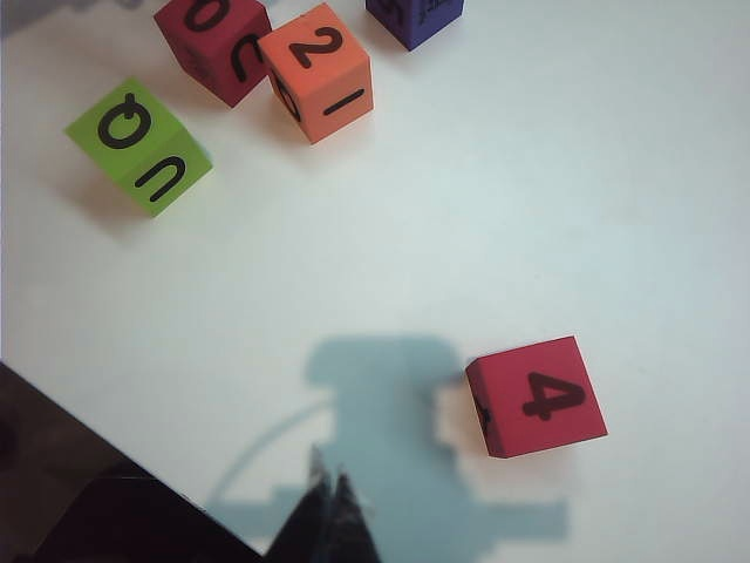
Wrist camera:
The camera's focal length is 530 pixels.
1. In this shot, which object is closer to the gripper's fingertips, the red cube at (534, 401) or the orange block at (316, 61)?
the red cube
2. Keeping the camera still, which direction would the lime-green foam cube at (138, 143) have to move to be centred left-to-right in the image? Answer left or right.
right
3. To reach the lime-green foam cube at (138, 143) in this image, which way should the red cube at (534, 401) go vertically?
up
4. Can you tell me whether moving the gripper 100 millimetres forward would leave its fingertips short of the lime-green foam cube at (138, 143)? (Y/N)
Y
